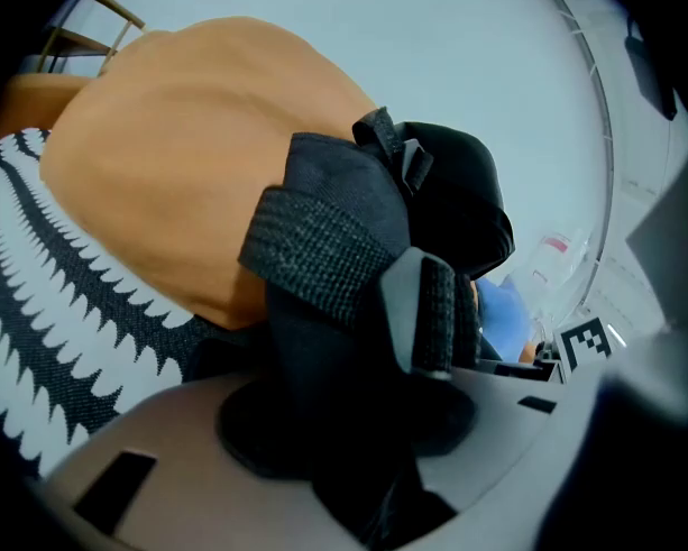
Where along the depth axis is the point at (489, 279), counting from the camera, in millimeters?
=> 775 mm.
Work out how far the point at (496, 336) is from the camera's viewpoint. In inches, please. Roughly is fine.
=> 15 in.
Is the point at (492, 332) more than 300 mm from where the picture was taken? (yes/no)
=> Yes.
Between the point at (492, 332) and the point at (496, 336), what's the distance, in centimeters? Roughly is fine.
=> 2 cm.
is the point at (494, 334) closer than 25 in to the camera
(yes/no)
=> Yes.
